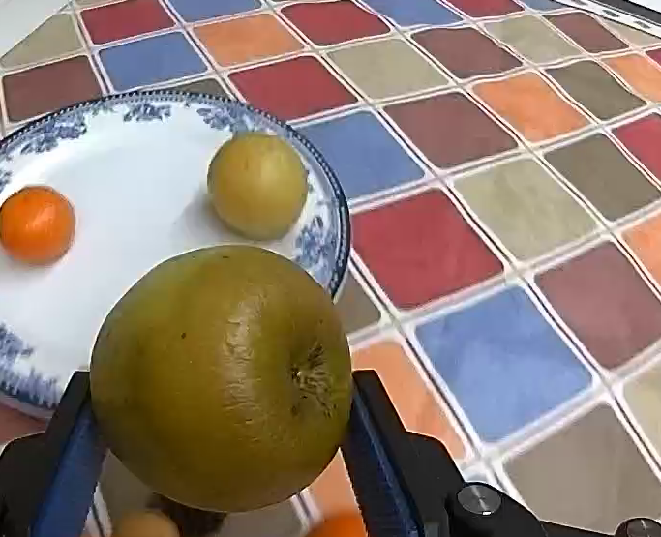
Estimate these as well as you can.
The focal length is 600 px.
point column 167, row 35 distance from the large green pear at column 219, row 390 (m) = 0.401
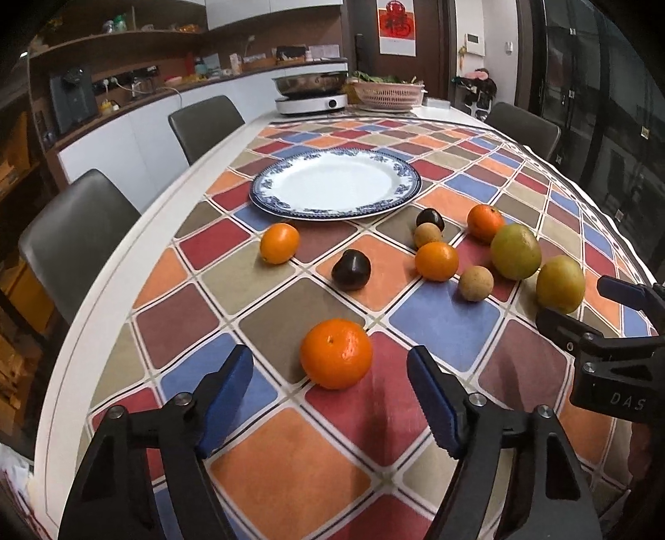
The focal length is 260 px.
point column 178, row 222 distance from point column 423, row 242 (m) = 0.301
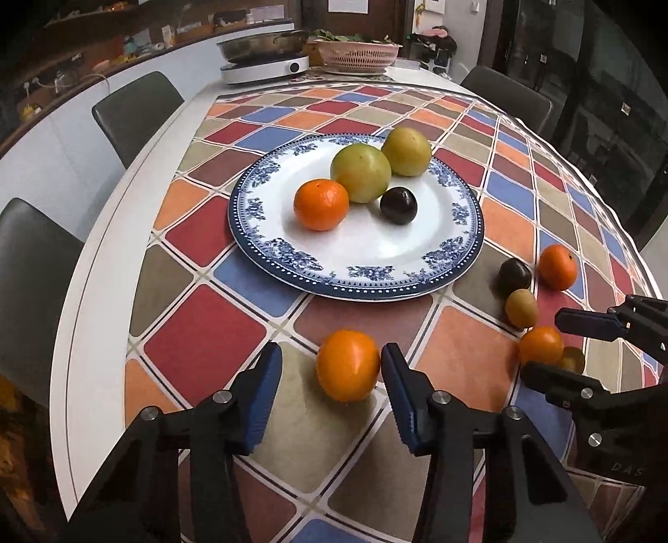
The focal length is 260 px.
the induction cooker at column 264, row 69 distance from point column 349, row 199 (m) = 0.546
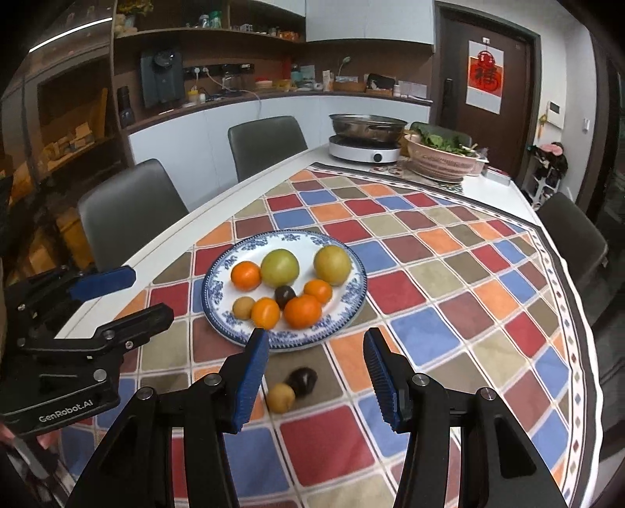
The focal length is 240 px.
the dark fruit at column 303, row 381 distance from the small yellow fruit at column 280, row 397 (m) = 0.025
